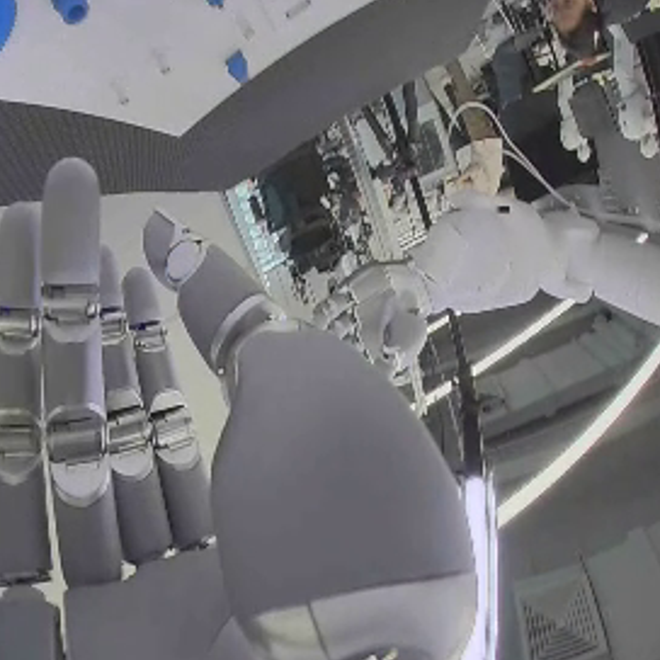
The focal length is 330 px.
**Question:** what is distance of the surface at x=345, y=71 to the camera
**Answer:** 462 millimeters.

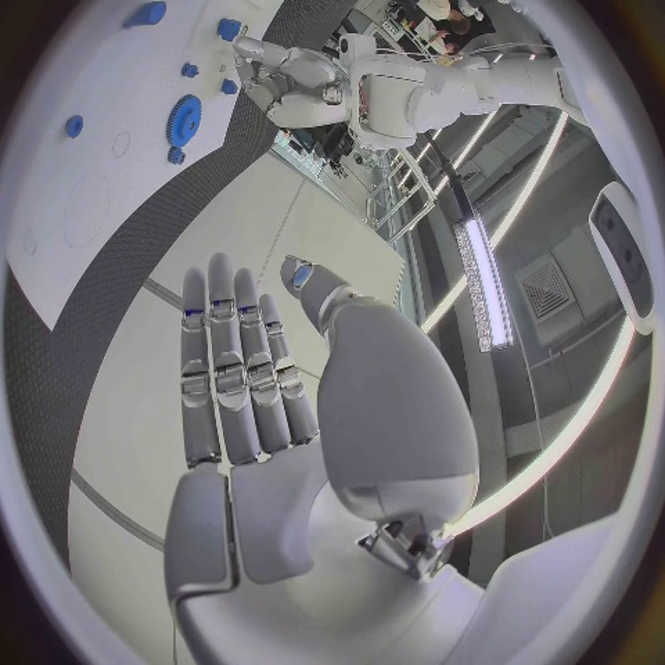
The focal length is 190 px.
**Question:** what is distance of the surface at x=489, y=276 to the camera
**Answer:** 448 millimeters.

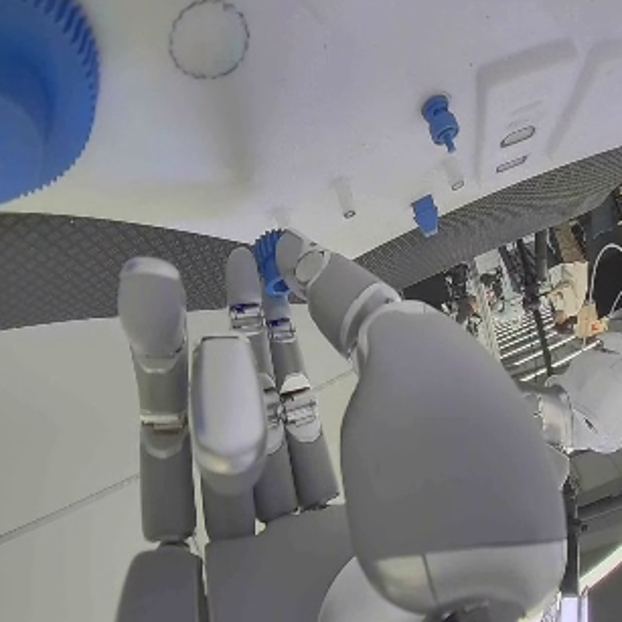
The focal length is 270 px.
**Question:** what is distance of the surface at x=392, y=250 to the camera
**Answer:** 337 millimeters.

